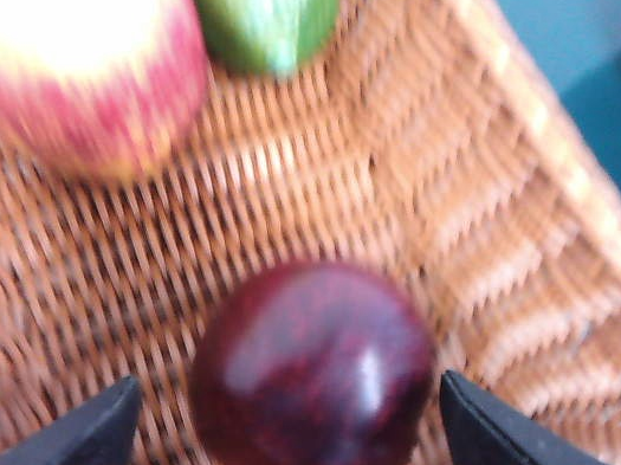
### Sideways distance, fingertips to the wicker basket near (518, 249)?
65mm right, roughly.

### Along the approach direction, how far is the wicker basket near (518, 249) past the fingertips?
42mm along the approach axis.

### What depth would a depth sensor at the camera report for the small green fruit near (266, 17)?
167mm, roughly.

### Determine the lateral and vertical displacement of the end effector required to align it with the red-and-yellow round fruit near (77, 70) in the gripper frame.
You'd move 55mm left and 68mm up.

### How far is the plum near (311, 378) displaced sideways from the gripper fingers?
Looks like 3mm right.

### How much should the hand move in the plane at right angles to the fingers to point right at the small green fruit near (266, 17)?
I'd say 9mm left and 83mm up.

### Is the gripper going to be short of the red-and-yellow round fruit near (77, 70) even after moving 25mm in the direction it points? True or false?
true

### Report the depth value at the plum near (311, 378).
I'd say 116mm.

